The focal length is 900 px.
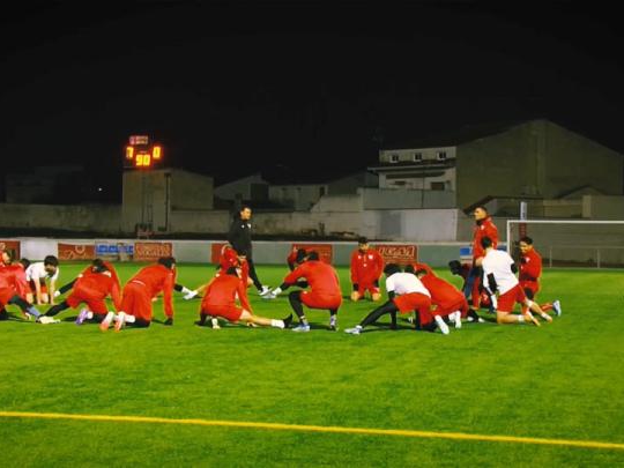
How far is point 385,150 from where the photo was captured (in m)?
73.3

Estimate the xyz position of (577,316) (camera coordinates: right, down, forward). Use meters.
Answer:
(5.44, 1.68, 18.45)

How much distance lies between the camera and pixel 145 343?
13327mm

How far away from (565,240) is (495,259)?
121 feet

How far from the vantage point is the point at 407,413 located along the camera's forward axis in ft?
27.6

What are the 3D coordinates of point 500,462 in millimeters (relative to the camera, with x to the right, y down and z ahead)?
(1413, 1712, 6723)

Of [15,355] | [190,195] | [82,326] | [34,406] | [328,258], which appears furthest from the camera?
[190,195]

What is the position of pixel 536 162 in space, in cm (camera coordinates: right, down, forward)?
(1660, -529, 6642)

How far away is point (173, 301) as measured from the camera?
21.6m

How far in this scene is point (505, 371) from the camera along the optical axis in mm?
10971

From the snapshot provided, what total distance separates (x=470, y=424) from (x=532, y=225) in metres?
45.4

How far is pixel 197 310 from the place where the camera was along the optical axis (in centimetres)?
1911

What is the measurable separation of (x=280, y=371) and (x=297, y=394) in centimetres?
151

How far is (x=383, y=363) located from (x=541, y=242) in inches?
1640

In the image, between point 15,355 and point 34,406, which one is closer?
point 34,406

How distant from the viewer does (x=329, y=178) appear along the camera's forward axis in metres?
78.5

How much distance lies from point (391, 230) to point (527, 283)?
1478 inches

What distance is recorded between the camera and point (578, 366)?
11414 millimetres

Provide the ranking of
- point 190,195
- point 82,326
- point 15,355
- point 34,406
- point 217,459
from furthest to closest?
point 190,195 → point 82,326 → point 15,355 → point 34,406 → point 217,459

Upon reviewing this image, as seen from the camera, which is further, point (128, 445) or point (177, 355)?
point (177, 355)

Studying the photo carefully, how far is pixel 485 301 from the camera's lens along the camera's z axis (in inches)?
748

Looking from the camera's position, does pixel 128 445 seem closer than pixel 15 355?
Yes

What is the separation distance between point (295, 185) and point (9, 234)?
24658mm
